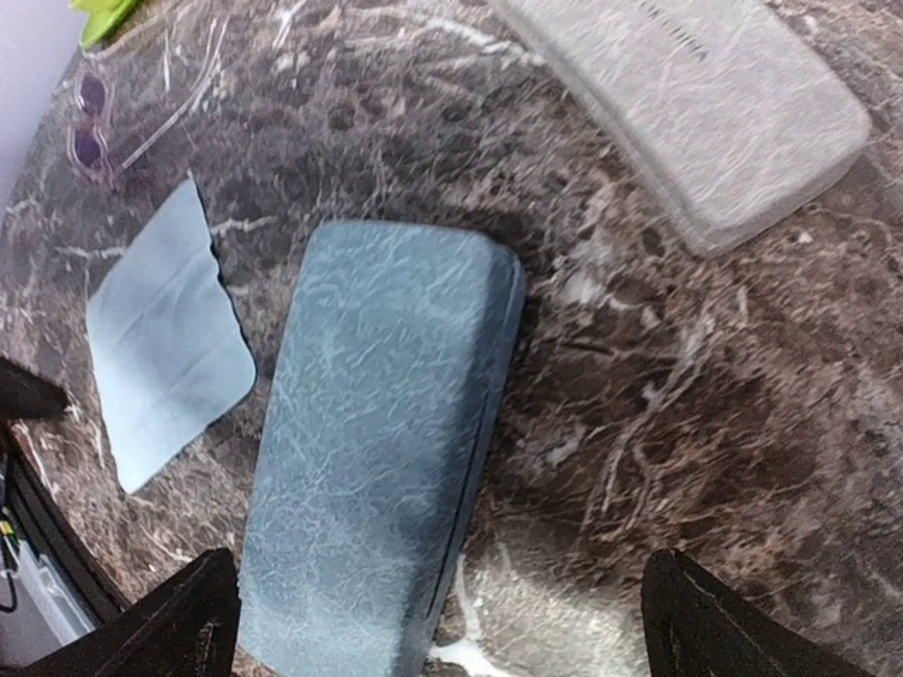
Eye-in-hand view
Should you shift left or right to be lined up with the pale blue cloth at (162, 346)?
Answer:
Left, I think.
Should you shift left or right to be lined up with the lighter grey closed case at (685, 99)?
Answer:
Right, I think.
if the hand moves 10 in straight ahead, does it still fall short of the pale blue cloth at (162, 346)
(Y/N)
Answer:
N
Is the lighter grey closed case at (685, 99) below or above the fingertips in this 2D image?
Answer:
In the 2D image, the lighter grey closed case at (685, 99) is above the fingertips.
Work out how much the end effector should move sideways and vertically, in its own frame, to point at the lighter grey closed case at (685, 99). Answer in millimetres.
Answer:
The alignment correction needed for the lighter grey closed case at (685, 99) in the gripper's own frame is 67 mm right and 99 mm up.
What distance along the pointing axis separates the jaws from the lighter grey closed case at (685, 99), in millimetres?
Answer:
The lighter grey closed case at (685, 99) is 65 mm ahead.
